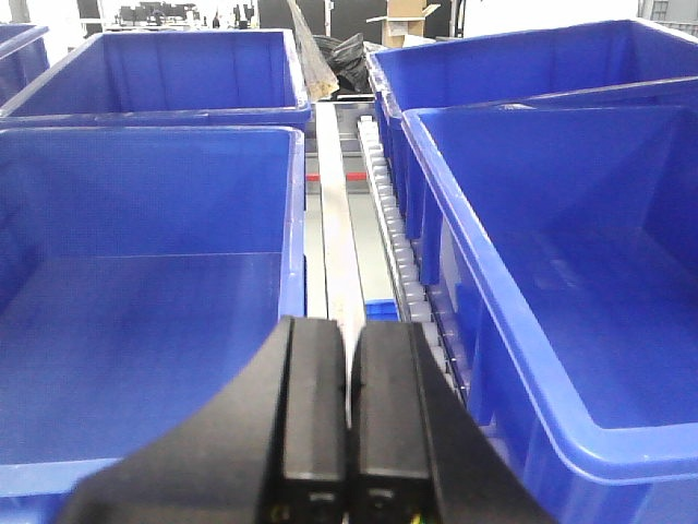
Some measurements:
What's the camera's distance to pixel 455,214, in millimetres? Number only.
409

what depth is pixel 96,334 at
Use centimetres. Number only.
52.5

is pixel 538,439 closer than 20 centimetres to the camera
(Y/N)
N

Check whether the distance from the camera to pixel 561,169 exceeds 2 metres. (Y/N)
N

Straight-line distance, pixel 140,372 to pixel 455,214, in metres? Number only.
0.309

